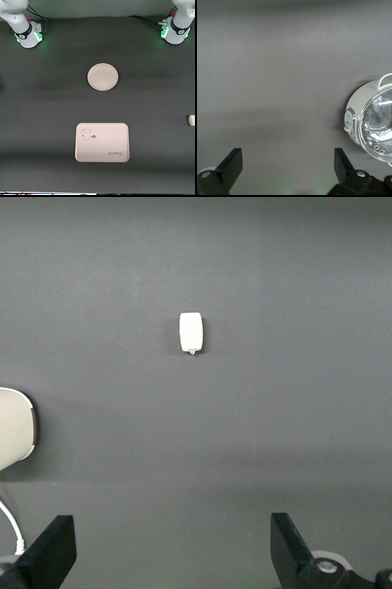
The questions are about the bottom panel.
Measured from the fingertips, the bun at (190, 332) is 17.1 in away.
